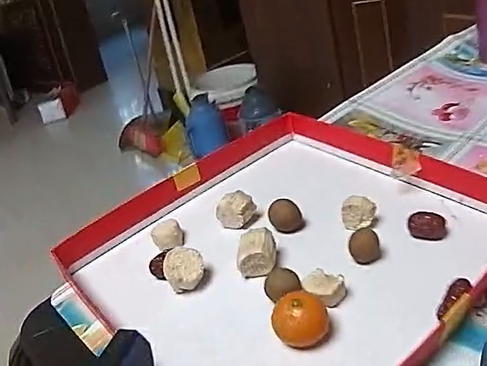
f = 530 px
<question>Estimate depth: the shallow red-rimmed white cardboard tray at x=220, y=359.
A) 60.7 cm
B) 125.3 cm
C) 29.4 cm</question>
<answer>C</answer>
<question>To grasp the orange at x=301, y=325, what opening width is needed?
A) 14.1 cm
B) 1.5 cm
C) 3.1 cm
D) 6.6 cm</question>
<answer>C</answer>
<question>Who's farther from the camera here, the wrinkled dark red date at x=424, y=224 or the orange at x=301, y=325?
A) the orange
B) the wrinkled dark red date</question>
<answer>B</answer>
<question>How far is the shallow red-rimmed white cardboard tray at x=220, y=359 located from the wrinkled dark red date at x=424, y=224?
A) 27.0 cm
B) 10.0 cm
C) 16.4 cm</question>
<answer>C</answer>
